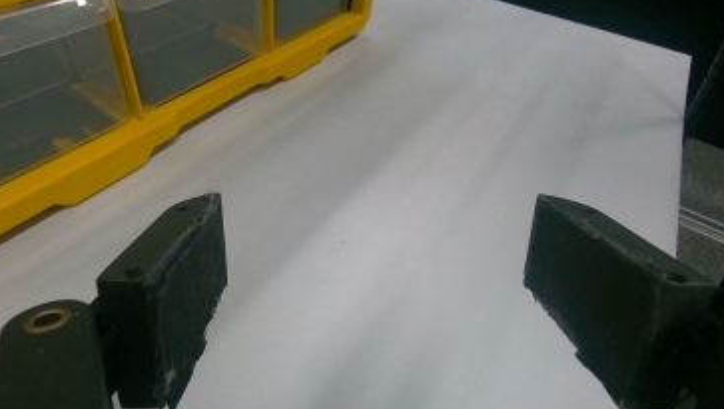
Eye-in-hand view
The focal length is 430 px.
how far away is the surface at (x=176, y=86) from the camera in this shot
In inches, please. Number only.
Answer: 11.0
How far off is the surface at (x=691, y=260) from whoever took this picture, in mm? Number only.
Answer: 1134
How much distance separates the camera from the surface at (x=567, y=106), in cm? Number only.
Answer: 39.2
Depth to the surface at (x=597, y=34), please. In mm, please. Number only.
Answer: 514
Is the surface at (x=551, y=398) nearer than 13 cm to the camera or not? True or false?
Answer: False
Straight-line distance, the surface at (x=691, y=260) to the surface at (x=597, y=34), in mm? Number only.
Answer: 898
